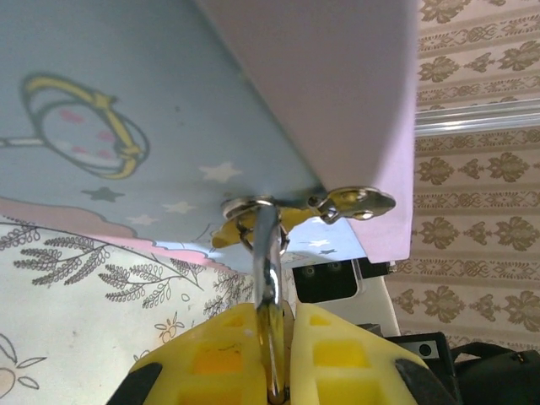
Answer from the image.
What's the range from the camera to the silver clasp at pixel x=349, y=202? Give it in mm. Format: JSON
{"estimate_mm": 73}
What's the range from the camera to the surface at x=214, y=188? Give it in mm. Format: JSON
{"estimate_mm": 74}
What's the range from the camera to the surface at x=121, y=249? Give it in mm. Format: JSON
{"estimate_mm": 117}
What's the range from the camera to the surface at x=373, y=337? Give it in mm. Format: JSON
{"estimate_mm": 72}
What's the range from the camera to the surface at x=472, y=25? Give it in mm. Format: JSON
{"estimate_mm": 530}
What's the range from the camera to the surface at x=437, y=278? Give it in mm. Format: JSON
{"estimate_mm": 638}
